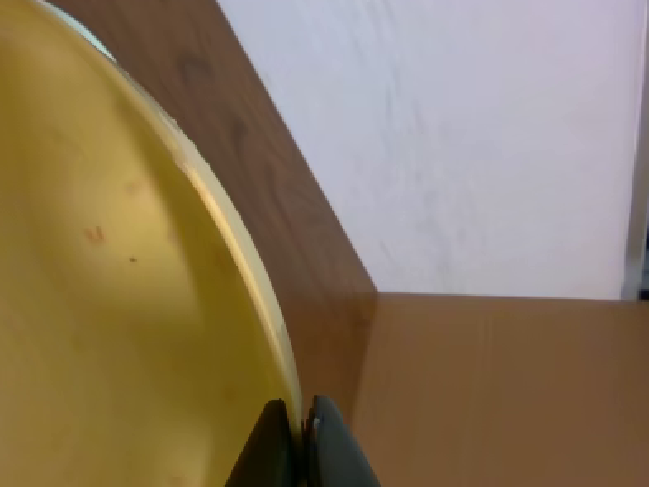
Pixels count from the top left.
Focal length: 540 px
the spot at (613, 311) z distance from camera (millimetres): 757
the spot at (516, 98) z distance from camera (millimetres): 518
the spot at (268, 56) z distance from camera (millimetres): 535
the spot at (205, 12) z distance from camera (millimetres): 476
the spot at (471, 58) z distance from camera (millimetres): 490
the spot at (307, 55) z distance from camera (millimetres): 522
